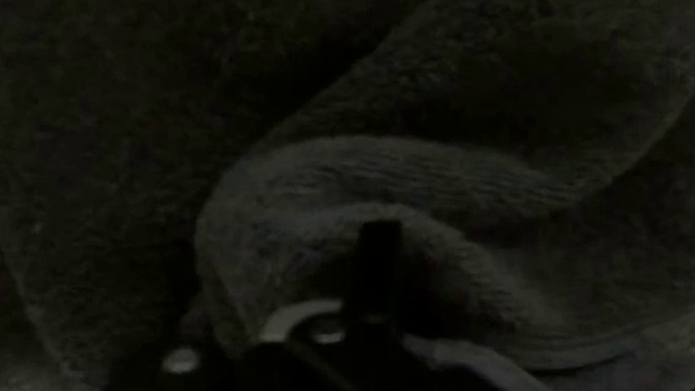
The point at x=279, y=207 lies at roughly nineteen centimetres from the camera.
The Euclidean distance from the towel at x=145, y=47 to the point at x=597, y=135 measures eleven centimetres.
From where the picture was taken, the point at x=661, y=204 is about twenty-two centimetres away.
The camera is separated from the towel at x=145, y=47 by twenty-one centimetres.
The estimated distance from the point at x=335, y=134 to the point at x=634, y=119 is seven centimetres.
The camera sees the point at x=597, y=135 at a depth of twenty centimetres.
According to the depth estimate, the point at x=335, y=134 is twenty-one centimetres from the camera.
